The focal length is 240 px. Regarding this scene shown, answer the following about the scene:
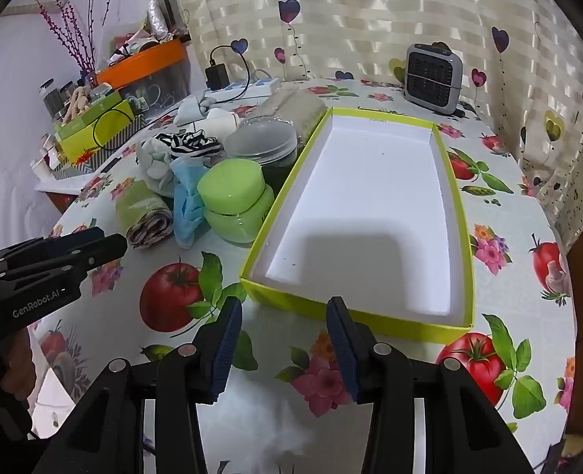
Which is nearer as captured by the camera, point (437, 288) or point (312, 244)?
point (437, 288)

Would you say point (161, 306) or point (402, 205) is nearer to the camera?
point (161, 306)

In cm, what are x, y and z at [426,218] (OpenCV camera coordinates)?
(12.7, -1.7, 20.1)

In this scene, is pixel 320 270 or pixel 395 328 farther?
pixel 320 270

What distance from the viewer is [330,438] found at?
4.16 inches

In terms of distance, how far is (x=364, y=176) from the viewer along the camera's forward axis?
0.246 meters

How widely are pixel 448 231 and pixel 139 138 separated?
60.6 centimetres

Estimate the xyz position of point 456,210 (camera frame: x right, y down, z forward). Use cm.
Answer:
(14.2, -2.4, 17.2)

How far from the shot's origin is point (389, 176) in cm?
24.3

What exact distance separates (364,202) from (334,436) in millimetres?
195

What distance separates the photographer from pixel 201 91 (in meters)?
0.543

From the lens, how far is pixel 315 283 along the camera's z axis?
0.176 m

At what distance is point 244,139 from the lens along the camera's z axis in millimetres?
215

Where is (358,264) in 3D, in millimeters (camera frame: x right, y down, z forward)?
(51, 21, 182)

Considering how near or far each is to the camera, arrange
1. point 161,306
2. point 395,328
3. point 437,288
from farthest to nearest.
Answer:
point 161,306 → point 437,288 → point 395,328

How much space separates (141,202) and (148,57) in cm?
52.6

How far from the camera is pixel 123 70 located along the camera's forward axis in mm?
428

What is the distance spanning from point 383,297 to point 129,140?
0.638 metres

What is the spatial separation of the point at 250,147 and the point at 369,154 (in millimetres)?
149

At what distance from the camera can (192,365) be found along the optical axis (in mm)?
68

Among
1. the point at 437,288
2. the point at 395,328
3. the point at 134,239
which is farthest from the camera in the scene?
the point at 134,239

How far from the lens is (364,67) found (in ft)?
1.545

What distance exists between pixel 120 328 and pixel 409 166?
0.345 meters
